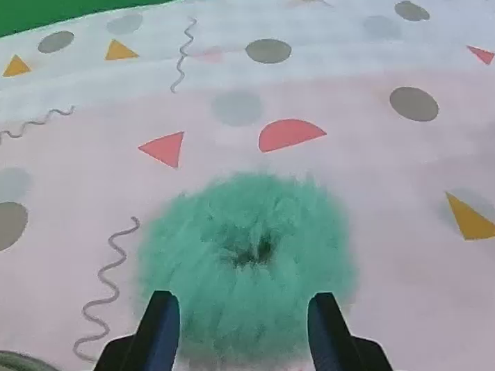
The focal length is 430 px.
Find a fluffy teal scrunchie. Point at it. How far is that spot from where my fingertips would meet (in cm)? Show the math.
Where the fingertips would meet: at (240, 297), depth ≈ 13.1 cm
Fluffy teal scrunchie: at (247, 249), depth ≈ 14.9 cm
Ahead = object depth − fingertip depth = 14.9 − 13.1 = 1.8 cm
Right of the fingertips ≈ 0.2 cm
Down from the fingertips ≈ -1.3 cm
Distance = √(ahead² + right² + down²) = √(1.8² + 0.2² + (-1.3)²) = 2.2 cm
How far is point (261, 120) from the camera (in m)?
0.23
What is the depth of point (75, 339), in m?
0.15
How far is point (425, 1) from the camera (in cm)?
32.8
